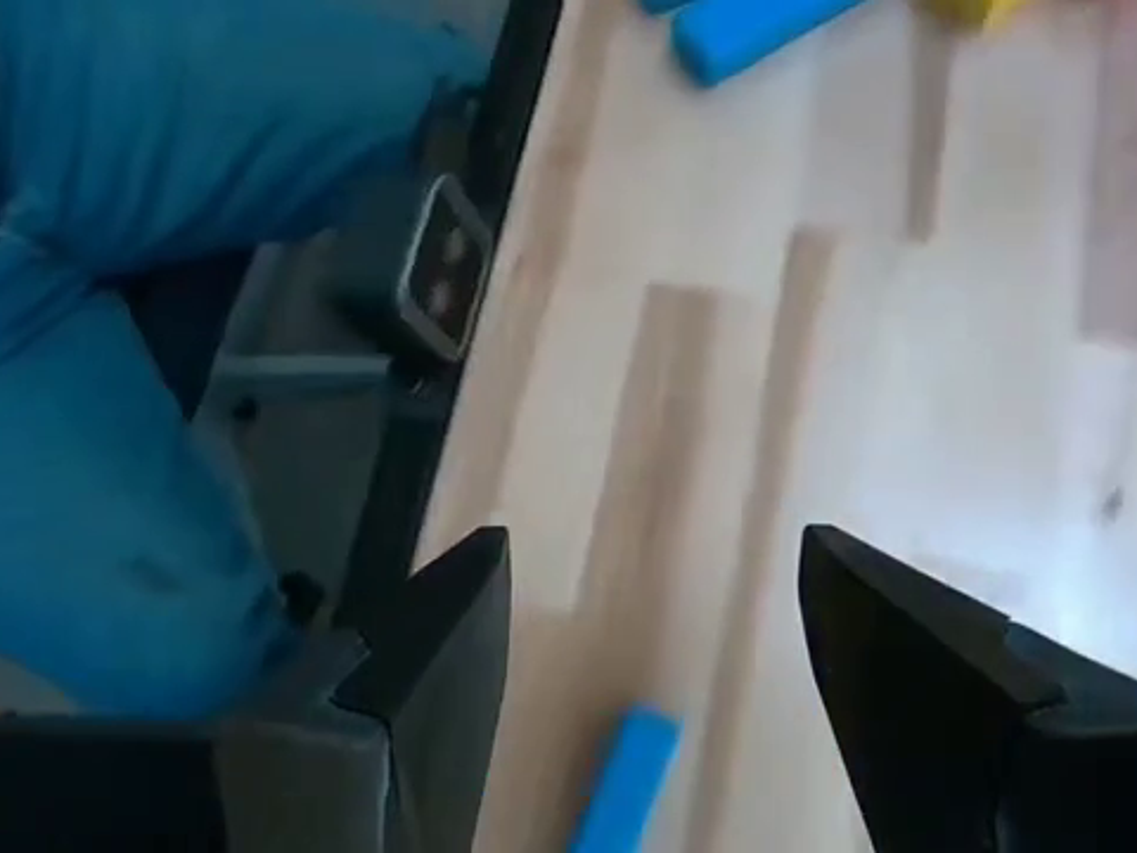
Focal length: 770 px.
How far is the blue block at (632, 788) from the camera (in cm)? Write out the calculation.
Real size ≈ 1.5 cm
Edges: (602, 776), (657, 798)
Apparent size = √((657 - 602)² + (798 - 776)²) = 59 px
Depth = focal length × real size / apparent size = 770 × 1.5 / 59 = 19.6 cm
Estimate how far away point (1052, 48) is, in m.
0.252
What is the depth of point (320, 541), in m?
0.273
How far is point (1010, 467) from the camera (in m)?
0.218
